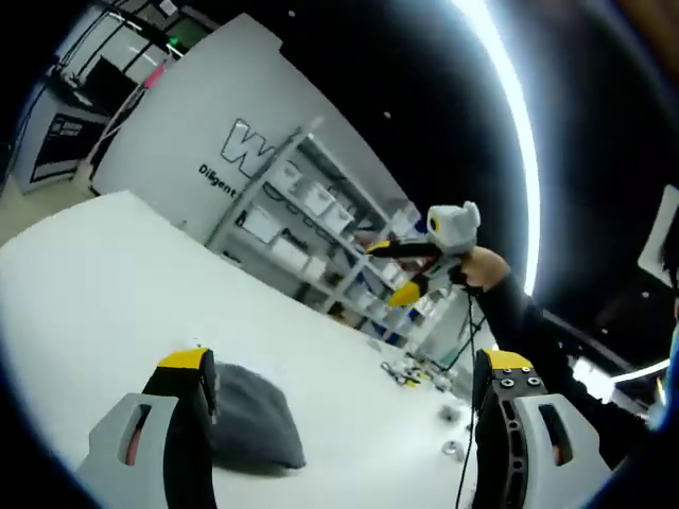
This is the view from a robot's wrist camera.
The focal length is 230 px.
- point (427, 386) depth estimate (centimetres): 128.3
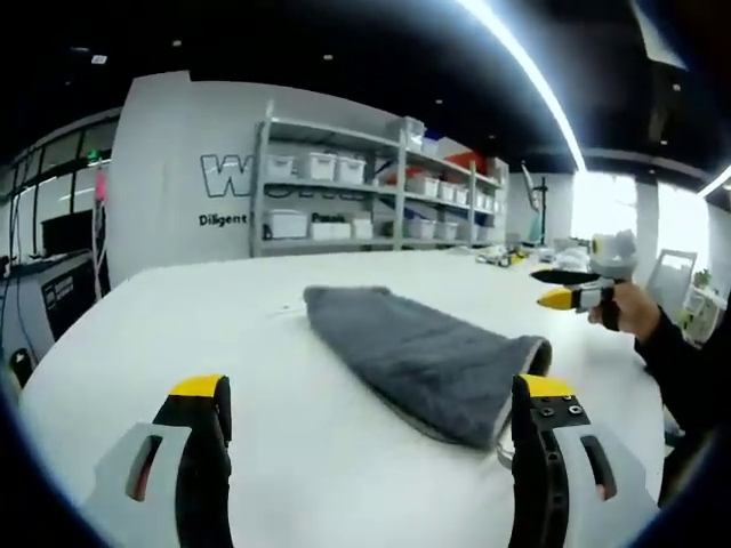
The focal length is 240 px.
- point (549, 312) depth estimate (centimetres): 44.2
